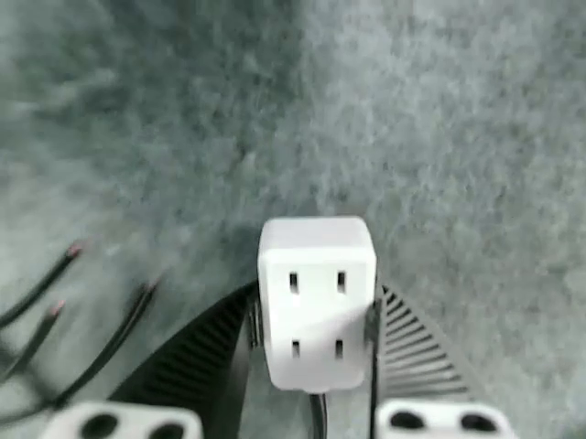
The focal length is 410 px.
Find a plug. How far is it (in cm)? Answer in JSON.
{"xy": [316, 261], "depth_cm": 10.5}
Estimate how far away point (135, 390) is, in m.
0.082
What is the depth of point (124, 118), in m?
0.118
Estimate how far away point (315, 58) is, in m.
0.110
